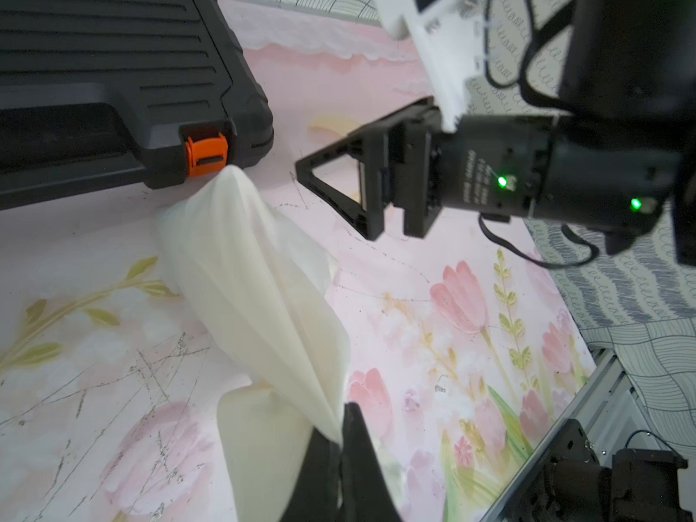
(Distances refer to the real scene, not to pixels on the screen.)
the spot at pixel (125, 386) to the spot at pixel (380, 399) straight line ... 24.5 centimeters.
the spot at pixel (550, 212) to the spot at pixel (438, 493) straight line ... 31.5 centimeters.
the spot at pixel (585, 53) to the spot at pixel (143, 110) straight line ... 28.5 centimeters.
